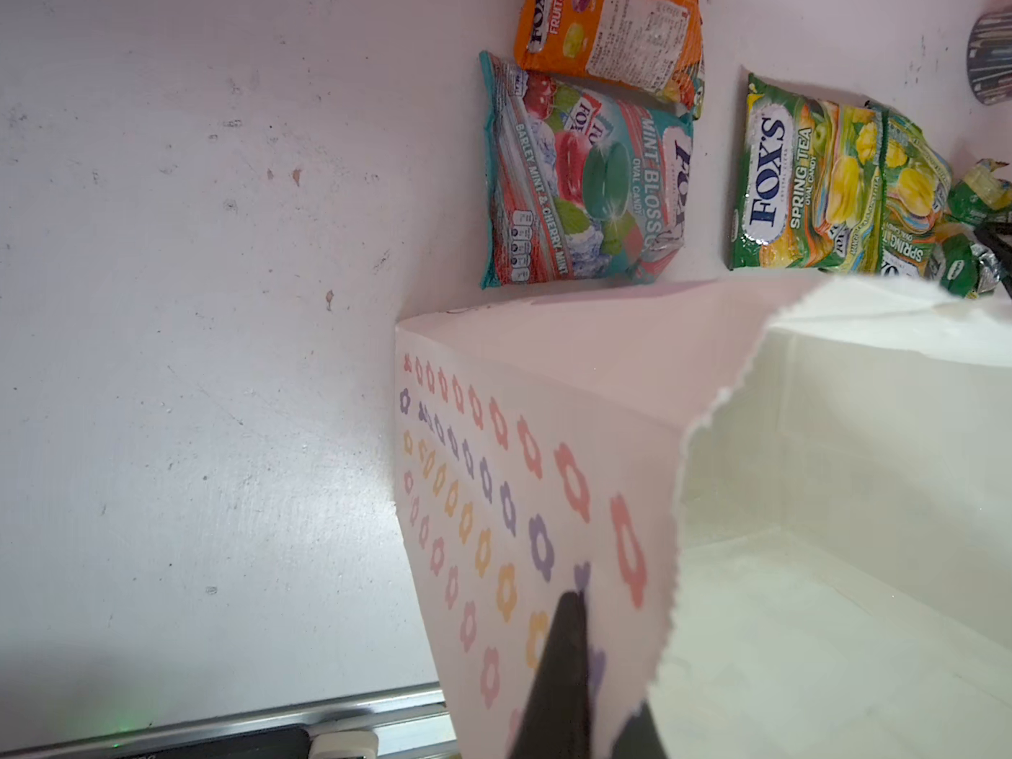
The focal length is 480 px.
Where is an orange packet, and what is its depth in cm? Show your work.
Pixel: (608, 16)
Endpoints: (520, 20), (700, 20)
Size in the image = 700 - 520 = 180 px
Physical size ≈ 11.4 cm
Depth = focal length * physical size / size in the image = 480 * 11.4 / 180 = 30.4 cm
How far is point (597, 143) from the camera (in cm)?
30.2
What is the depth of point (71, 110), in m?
0.222
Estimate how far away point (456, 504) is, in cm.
15.2
